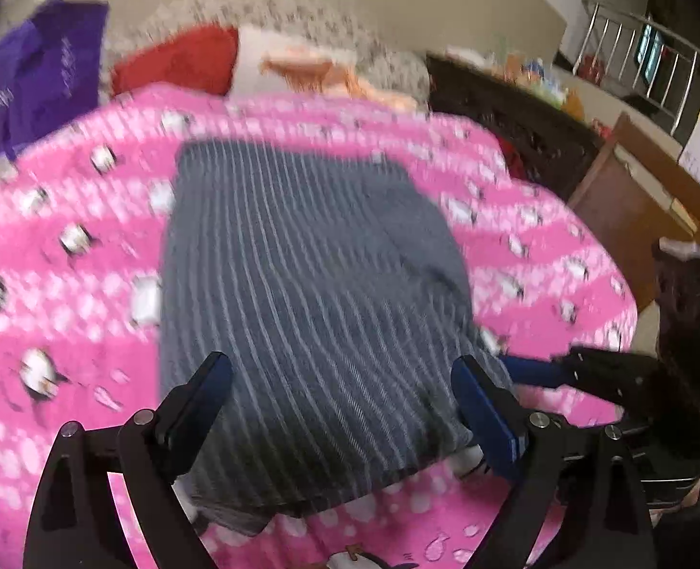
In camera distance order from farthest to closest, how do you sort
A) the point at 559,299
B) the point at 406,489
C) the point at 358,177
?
the point at 559,299 > the point at 358,177 > the point at 406,489

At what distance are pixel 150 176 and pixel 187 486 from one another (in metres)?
0.317

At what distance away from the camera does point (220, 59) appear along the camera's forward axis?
63.0 cm

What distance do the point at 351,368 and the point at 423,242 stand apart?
11.9cm

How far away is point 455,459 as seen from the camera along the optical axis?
0.541ft

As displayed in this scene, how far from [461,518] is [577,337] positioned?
30.3cm

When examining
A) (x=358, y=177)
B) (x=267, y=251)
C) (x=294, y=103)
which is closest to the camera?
(x=267, y=251)

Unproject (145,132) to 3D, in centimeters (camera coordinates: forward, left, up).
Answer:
(27.8, 26.3, 19.6)

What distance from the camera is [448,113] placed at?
1.131 metres

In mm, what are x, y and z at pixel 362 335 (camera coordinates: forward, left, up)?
(159, -7, -27)

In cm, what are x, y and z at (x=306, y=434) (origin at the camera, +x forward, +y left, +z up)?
(12.0, 1.9, -6.7)

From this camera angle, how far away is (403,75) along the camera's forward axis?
0.934m

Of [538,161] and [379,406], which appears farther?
[538,161]

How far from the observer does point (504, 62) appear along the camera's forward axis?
3.645ft

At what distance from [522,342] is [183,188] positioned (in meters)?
0.365

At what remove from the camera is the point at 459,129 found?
676 mm

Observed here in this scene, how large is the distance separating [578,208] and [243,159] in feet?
2.633

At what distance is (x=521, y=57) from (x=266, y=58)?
50.91 inches

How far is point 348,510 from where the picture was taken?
0.131 metres

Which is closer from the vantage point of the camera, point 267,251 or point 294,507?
point 294,507

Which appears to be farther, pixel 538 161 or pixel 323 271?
pixel 538 161

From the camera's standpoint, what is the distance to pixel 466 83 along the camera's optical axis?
0.998 meters

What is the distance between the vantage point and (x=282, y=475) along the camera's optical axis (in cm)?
10.6
